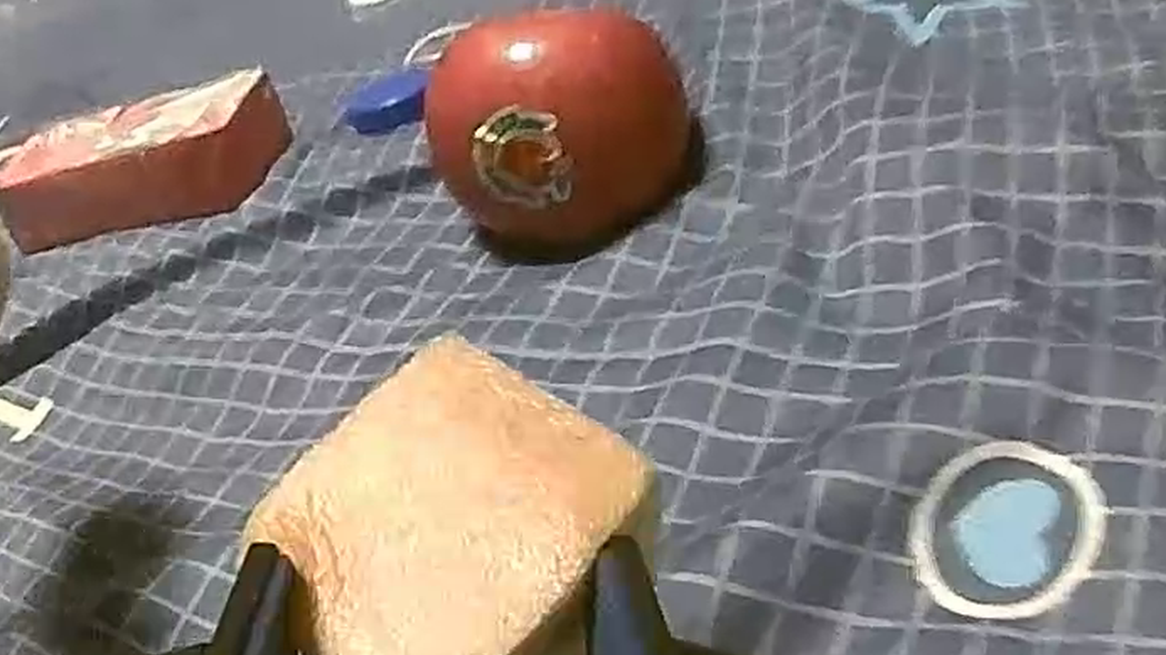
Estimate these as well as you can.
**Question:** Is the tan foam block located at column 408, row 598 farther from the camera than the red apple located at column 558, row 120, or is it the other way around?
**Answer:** Probably the red apple.

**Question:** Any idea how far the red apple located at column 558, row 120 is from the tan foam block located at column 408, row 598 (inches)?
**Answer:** About 7.4 inches apart.

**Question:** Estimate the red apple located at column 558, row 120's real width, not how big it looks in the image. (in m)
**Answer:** About 0.077 metres, judging by the image.

